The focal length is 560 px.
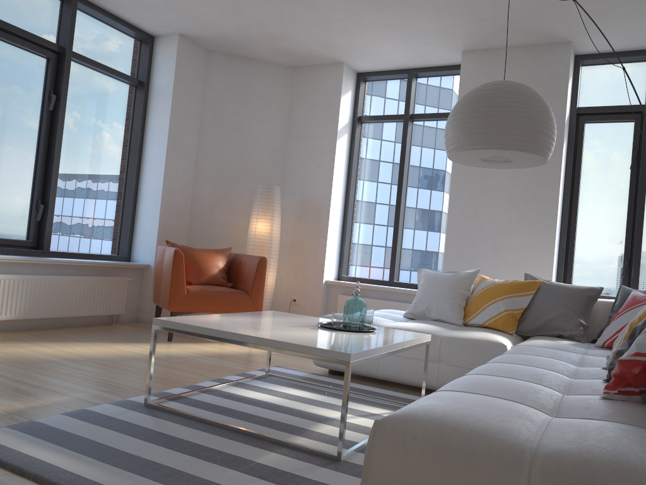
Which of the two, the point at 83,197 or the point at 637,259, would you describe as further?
the point at 83,197

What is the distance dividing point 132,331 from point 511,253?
3552 mm

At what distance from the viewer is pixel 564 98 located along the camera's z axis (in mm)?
5061

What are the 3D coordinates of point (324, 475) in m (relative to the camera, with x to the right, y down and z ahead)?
(0.01, 0.87, 2.09)

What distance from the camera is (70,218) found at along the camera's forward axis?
5.34 meters

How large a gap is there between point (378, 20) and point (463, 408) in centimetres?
425

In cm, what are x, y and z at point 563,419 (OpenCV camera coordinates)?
(71, 52, 166)

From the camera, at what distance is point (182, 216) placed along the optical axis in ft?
19.7

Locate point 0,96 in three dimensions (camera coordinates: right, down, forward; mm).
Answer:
(-2692, -1213, 4667)

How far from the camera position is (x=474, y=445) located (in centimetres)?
136

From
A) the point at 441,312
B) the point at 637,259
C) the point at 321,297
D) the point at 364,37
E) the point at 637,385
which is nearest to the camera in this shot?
the point at 637,385

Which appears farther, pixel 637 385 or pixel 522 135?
pixel 522 135

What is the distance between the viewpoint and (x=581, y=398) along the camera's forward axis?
1897mm

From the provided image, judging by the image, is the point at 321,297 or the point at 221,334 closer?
the point at 221,334

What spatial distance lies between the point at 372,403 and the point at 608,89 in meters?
3.98

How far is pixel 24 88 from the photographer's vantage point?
191 inches

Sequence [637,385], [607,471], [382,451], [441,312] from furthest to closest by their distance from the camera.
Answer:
[441,312]
[637,385]
[382,451]
[607,471]

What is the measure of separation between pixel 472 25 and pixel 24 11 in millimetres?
3885

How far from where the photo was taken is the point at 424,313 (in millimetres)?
4294

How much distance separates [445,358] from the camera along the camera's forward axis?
3.55 m

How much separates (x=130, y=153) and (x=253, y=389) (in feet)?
11.7

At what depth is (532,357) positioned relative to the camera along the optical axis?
108 inches

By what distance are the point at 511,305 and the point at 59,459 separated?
3.03 m
